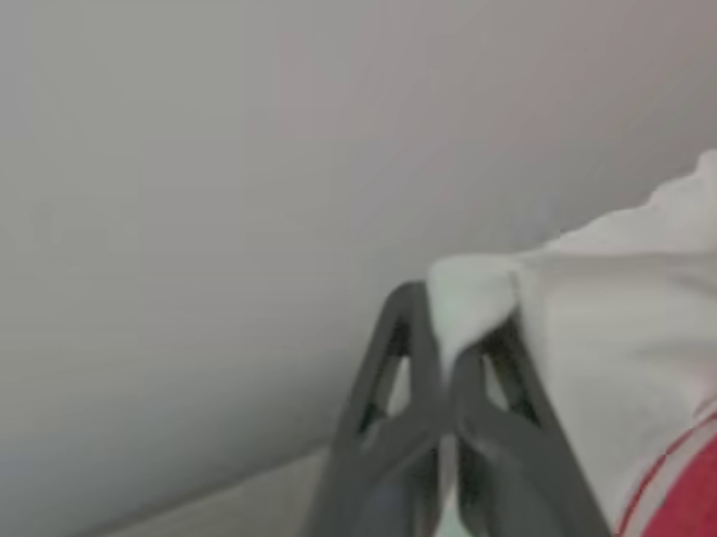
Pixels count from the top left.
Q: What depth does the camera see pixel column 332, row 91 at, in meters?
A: Depth: 0.360 m.
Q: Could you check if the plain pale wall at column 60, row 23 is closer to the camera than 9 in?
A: no
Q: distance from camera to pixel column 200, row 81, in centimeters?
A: Estimated at 34.3 cm.
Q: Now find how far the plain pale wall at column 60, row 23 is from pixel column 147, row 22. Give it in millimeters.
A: I'd say 31 mm.
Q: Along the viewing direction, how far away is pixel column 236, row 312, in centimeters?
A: The depth is 44.2 cm.
